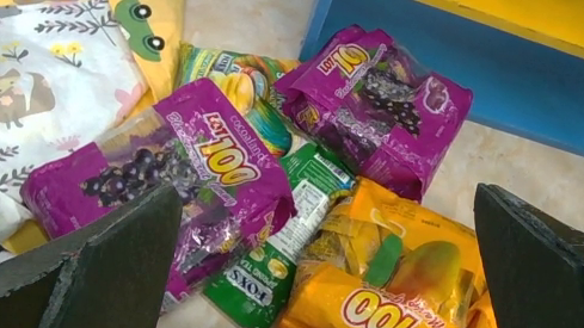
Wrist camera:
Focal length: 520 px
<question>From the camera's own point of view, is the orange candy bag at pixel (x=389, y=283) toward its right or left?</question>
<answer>right</answer>
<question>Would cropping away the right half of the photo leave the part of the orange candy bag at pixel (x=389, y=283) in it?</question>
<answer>no</answer>
